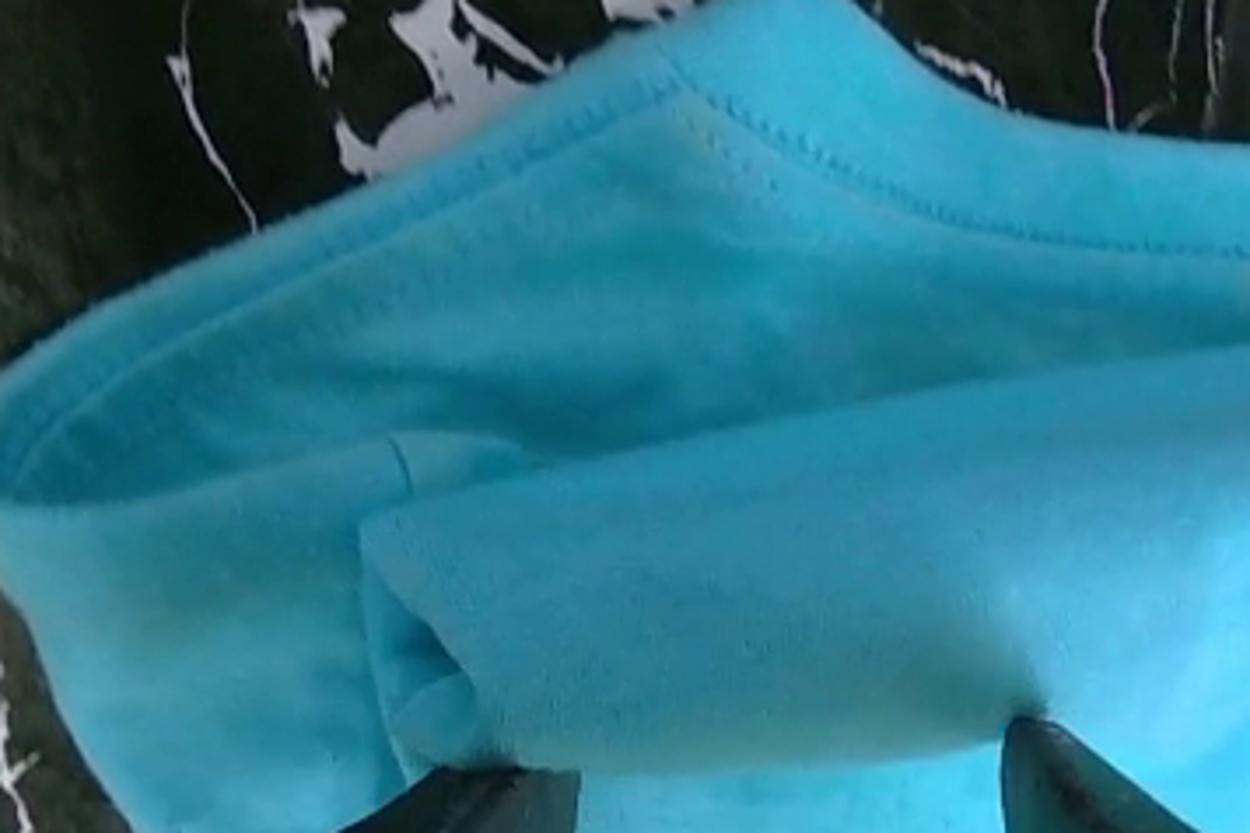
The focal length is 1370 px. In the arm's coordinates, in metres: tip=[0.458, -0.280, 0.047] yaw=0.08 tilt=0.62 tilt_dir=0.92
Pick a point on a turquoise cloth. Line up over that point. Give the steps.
Turquoise cloth: pixel (782, 418)
Where the gripper would land: (789, 746)
Error right in the picture ≈ 0.009 m
Error up in the picture ≈ 0.029 m
Picture right, in the arm's axes = (cos(yaw), sin(yaw)) = (cos(0.08), sin(0.08)) = (0.997, 0.080)
Picture up, in the arm's axes = (-sin(yaw), cos(yaw)) = (-0.080, 0.997)
Move = error right × picture right + error up × picture up = 0.009 × (0.997, 0.080) + 0.029 × (-0.080, 0.997) = (0.007, 0.030) m
Goal = tip + move = (0.458, -0.280) + (0.007, 0.030) = (0.465, -0.250) m
Distance to move = √(0.007² + 0.030²) = 0.031 m
Lined up before moving (within 0.02 m)? 0.031 ≥ 0.02, so no
